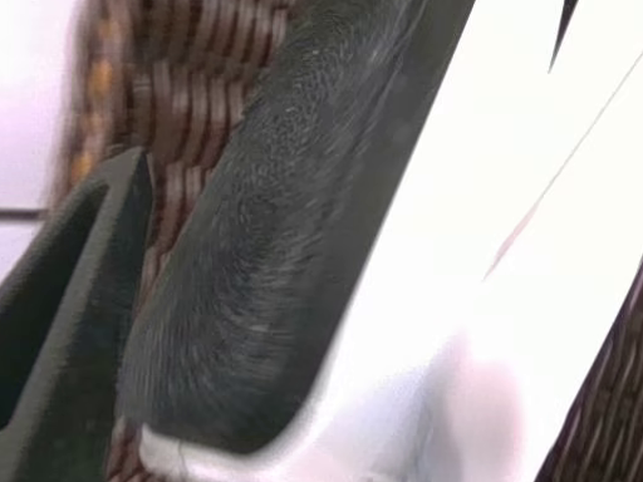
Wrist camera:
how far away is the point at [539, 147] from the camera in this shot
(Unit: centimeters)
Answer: About 15.9 centimeters from the camera.
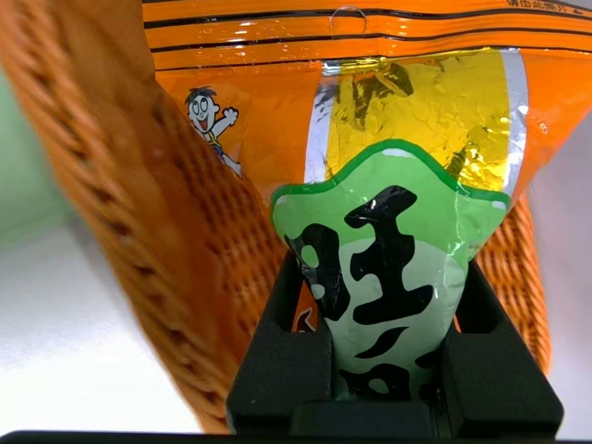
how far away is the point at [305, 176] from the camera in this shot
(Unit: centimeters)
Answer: About 6.8 centimeters from the camera.
